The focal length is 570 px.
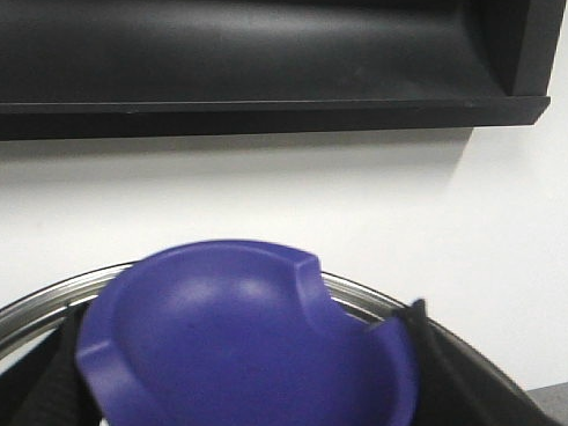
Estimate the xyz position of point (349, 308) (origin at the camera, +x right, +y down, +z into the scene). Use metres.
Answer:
(0.023, 0.033, 0.204)

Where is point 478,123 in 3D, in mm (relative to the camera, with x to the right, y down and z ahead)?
(150, -70, 450)

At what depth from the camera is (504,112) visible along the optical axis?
45.2 cm

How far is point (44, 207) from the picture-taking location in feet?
1.326

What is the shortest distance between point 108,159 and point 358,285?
258mm

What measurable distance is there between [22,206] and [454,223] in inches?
14.81

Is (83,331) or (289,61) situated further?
(289,61)

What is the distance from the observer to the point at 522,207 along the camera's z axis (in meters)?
0.572

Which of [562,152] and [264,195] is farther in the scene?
[562,152]

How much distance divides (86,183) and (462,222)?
343 mm

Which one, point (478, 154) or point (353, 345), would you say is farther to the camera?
point (478, 154)

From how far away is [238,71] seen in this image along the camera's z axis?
15.04 inches

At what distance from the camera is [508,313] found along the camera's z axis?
603 millimetres

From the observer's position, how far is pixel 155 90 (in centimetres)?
35.6

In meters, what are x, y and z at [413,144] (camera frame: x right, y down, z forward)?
(0.114, -0.061, 0.510)

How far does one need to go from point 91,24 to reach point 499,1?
302mm

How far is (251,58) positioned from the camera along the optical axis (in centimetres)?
38.7

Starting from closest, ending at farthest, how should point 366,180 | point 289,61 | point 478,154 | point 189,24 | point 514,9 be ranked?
1. point 189,24
2. point 289,61
3. point 514,9
4. point 366,180
5. point 478,154

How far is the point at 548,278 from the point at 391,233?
0.198 metres

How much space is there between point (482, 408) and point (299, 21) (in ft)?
1.199

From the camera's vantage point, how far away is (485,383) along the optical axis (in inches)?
3.41

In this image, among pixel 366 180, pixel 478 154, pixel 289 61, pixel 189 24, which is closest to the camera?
pixel 189 24

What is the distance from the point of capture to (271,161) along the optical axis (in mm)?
463
